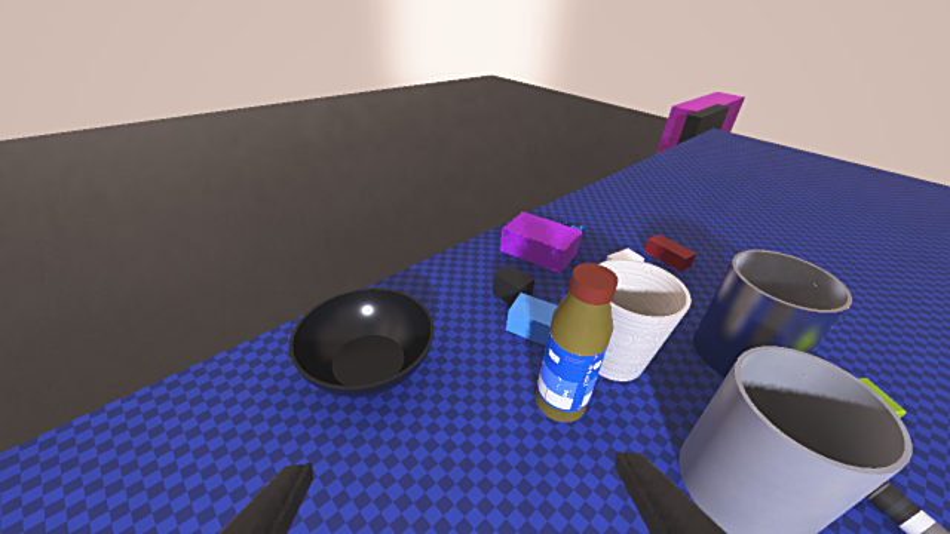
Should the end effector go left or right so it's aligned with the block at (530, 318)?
right

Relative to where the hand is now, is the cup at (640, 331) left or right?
right

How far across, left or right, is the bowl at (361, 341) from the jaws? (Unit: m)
left: 0.10

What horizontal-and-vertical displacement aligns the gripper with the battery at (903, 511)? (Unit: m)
right: 0.30; down: 0.15

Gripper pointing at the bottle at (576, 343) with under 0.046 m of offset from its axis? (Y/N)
N

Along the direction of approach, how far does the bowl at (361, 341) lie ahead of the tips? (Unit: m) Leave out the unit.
0.27

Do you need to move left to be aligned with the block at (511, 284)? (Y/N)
N

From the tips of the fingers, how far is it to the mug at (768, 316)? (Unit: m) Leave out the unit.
0.33

